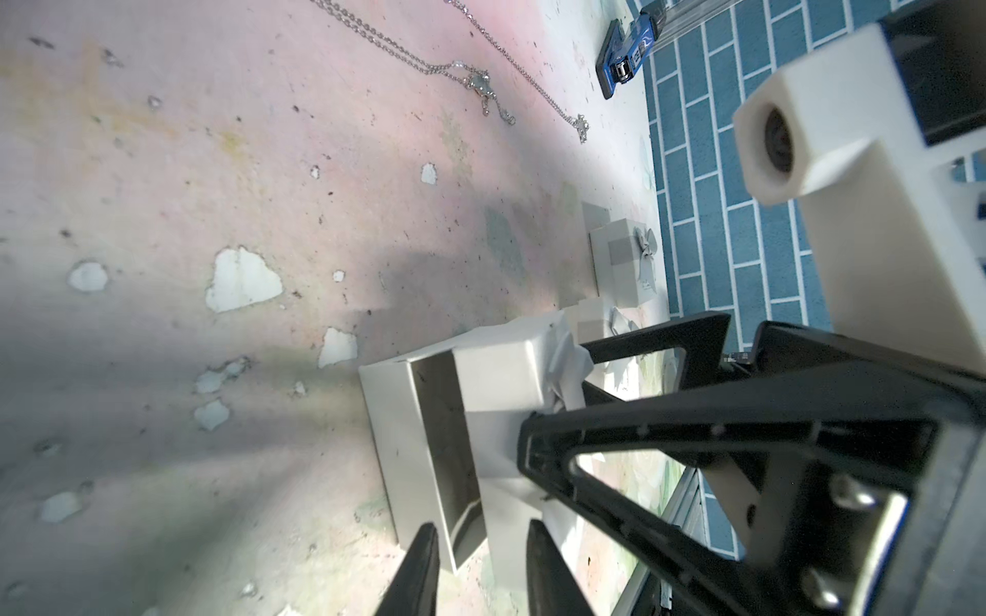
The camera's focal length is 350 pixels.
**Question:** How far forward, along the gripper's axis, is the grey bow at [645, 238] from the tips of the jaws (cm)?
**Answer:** 26.9

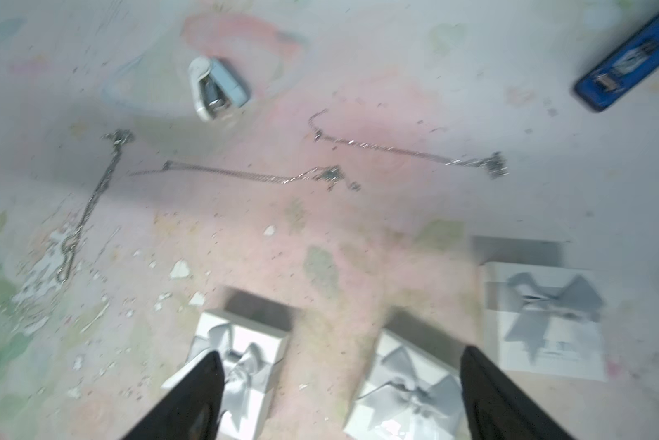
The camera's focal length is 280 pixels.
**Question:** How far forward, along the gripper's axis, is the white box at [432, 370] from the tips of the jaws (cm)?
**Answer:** 7.4

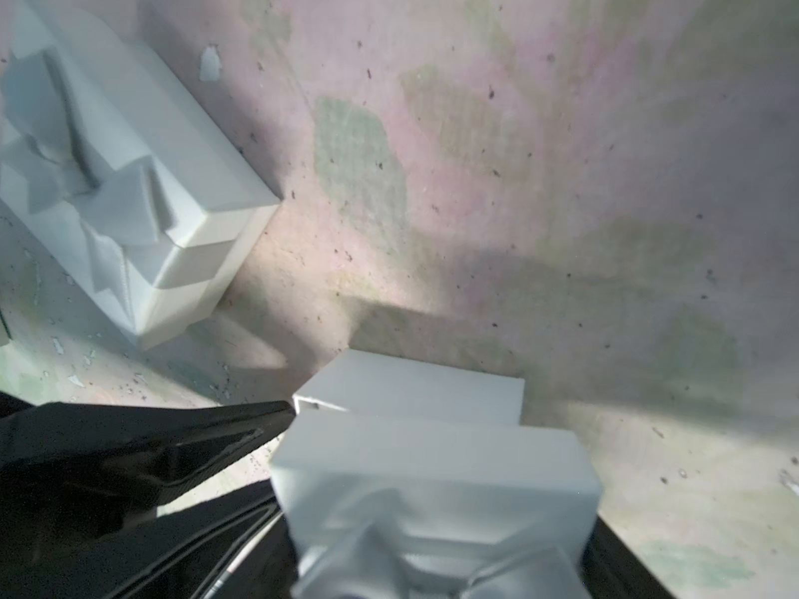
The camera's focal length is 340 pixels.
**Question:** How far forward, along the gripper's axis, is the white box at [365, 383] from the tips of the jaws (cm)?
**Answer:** 3.4

